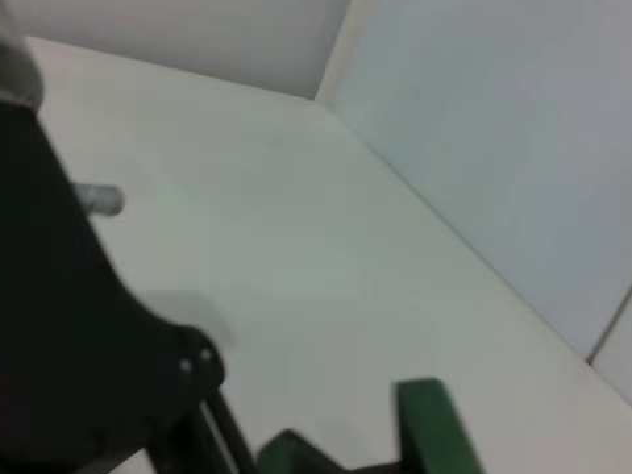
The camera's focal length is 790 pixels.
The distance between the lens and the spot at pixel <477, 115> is 57.6 cm.
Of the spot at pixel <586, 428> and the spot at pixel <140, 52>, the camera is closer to the spot at pixel <586, 428>.
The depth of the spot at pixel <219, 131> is 60.0 cm.
